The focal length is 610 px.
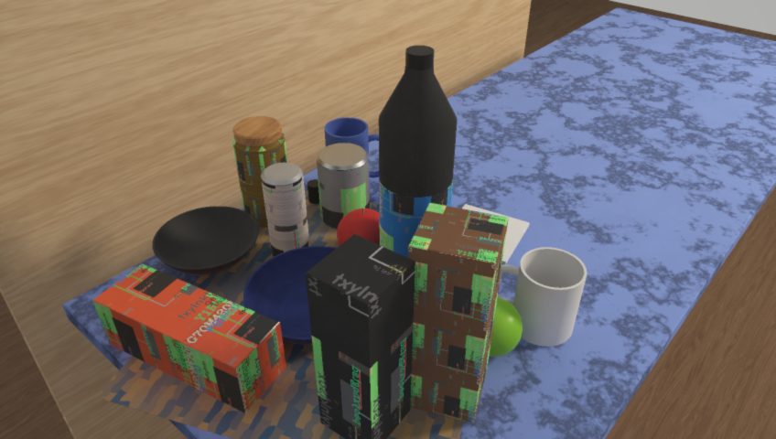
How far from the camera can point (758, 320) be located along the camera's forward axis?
2037 millimetres

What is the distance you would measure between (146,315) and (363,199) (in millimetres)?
344

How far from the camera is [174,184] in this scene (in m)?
1.186

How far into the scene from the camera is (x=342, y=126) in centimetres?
95.9

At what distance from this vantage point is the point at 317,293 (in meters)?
0.519

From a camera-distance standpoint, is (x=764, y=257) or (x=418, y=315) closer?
(x=418, y=315)

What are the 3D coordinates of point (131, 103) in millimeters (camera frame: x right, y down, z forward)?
(-441, -199, 1052)

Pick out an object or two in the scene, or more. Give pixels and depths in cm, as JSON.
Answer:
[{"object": "mug", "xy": [544, 303], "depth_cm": 68.4}, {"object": "bottle", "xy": [414, 150], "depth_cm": 66.2}]

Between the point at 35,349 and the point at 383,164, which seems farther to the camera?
the point at 35,349

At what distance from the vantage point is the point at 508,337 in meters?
0.673

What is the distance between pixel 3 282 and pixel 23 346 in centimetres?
111.9

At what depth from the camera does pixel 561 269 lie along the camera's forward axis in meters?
0.736

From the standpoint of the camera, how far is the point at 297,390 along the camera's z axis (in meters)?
0.669

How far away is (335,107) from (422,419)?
3.123 ft

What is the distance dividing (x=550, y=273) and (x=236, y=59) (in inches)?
29.70

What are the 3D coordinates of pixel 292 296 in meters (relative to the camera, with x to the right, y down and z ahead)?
(-0.122, 0.099, 0.783)

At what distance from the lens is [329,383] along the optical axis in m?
0.583

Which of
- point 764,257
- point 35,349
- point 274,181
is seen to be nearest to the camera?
point 274,181
